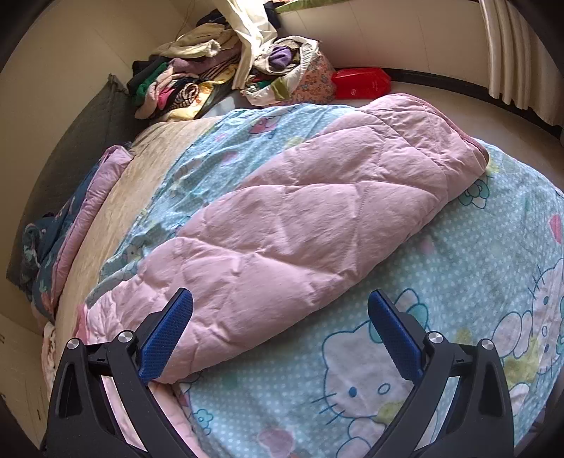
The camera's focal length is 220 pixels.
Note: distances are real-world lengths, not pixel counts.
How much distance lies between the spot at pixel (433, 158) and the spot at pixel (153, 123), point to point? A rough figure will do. 1.62 m
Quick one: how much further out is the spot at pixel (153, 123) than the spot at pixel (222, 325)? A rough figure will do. 1.05 m
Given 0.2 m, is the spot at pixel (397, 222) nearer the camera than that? yes
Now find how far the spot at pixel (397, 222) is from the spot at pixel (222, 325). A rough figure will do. 0.14 m
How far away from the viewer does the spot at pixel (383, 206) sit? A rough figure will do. 0.14 m
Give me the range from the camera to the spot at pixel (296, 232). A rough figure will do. 0.16 m
